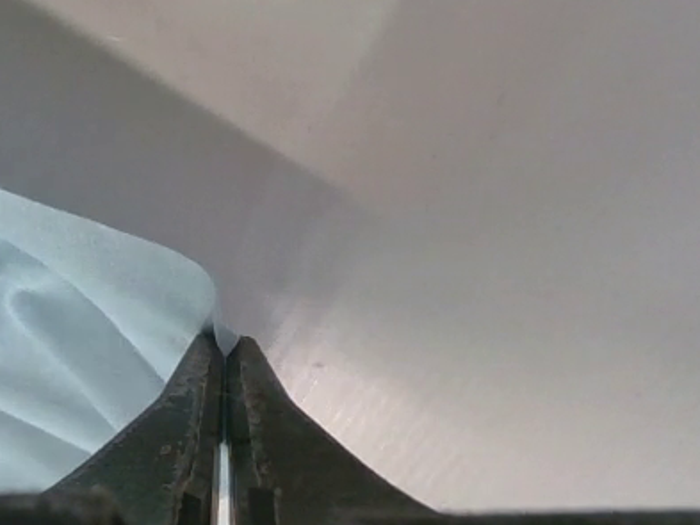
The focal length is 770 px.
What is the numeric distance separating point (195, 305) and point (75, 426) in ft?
0.142

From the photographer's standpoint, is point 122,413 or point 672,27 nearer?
point 672,27

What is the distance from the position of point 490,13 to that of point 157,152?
70 millimetres

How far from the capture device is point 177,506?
0.071 m

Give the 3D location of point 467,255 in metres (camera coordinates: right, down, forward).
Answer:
(0.023, -0.001, 0.164)

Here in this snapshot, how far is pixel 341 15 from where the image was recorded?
0.484 ft

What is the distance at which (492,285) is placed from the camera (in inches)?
6.54

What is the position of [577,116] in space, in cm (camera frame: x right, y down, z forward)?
(4.3, -2.8, 15.5)

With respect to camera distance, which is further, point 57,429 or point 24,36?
point 57,429

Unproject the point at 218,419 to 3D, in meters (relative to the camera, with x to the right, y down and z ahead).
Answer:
(-0.018, 0.022, 0.104)

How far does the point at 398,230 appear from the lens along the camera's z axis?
0.162 m

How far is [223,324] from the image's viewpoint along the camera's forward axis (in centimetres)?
16.8

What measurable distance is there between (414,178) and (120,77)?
6.3cm

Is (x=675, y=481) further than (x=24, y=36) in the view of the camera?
Yes

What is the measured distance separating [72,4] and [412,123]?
0.072 meters

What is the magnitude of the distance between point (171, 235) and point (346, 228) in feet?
0.122

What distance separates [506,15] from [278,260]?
6.5cm

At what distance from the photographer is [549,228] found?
162mm

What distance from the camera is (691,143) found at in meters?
0.157

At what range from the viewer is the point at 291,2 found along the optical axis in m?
0.147

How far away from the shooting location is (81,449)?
176 mm
